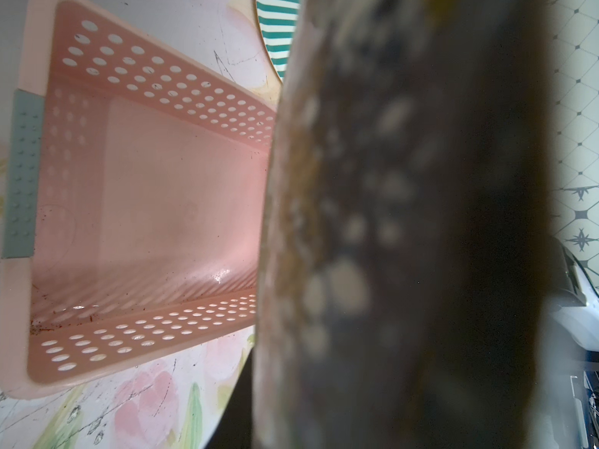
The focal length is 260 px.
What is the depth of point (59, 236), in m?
0.198
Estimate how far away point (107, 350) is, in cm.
16.7
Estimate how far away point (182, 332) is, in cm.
20.4
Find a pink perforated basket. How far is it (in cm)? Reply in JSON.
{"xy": [135, 282], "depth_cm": 23.6}
